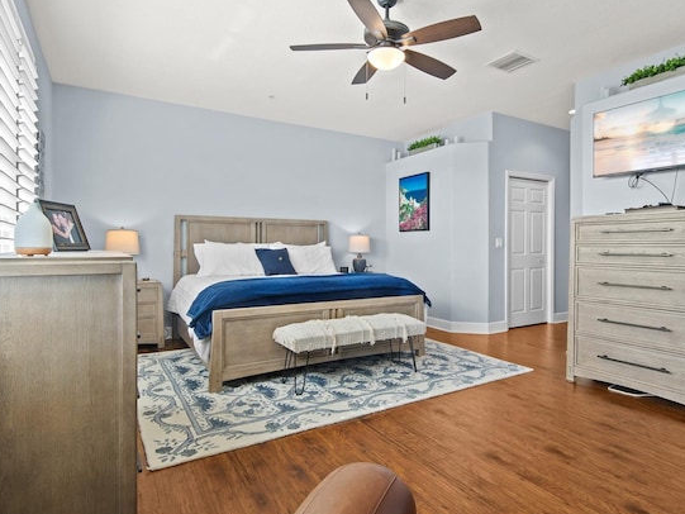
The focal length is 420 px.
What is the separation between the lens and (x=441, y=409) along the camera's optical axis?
2.77m

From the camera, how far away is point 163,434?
2.46 m

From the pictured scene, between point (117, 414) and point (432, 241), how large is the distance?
4.80 meters

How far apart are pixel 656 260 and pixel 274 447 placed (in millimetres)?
2786

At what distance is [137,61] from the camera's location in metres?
3.91

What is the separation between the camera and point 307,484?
194cm

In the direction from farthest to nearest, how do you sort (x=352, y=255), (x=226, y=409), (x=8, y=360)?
(x=352, y=255), (x=226, y=409), (x=8, y=360)

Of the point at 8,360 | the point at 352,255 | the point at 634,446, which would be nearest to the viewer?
the point at 8,360

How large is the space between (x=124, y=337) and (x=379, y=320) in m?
2.39

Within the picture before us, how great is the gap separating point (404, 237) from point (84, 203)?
400cm

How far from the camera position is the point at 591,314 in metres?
3.17

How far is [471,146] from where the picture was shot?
203 inches

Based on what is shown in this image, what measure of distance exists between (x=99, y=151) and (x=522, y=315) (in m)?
5.45

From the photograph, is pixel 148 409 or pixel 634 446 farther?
pixel 148 409

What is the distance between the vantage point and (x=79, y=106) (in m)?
4.61

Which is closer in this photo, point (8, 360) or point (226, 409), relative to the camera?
point (8, 360)

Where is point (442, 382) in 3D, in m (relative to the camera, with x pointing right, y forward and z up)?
(0.79, 3.27, -0.99)

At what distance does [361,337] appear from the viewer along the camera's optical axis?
3.22 m

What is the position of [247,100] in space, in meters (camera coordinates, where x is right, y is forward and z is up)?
(-1.08, 4.87, 1.79)

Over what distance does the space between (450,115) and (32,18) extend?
13.7 ft

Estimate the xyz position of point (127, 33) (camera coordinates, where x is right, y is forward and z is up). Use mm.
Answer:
(-1681, 3384, 1753)

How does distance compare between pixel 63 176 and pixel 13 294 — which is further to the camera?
pixel 63 176

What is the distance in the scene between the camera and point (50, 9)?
3.09m
